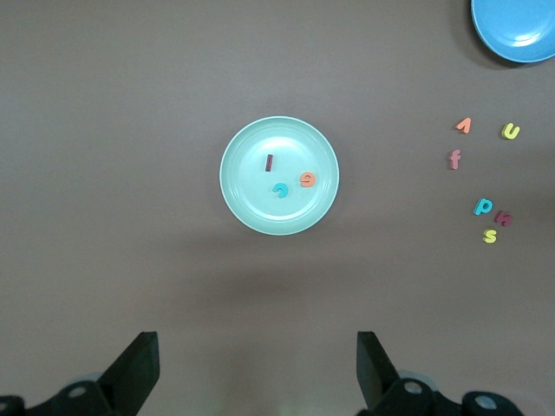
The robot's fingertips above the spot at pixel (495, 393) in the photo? Yes.
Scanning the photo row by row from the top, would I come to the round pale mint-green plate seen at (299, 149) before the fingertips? Yes.
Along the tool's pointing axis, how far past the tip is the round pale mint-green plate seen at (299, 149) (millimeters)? About 418 mm, forward only.
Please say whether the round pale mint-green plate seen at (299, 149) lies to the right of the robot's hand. yes
